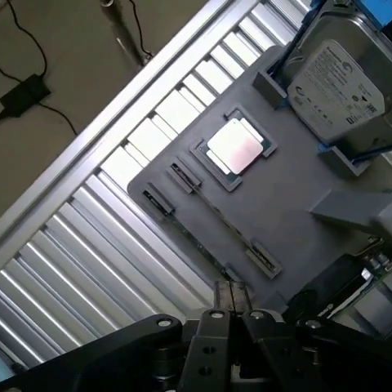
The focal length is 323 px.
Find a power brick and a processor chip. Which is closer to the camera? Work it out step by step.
Power brick: pixel (21, 93), depth ≈ 115.8 cm
Processor chip: pixel (233, 148), depth ≈ 30.1 cm
Comparison: 30.1 < 115.8
Closer to the camera: processor chip
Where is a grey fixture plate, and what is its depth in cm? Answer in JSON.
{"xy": [295, 197], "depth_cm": 31.6}
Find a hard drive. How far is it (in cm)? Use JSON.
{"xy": [338, 82], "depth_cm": 21.9}
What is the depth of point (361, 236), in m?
0.317
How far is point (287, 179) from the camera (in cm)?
31.6
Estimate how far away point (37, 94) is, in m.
1.157
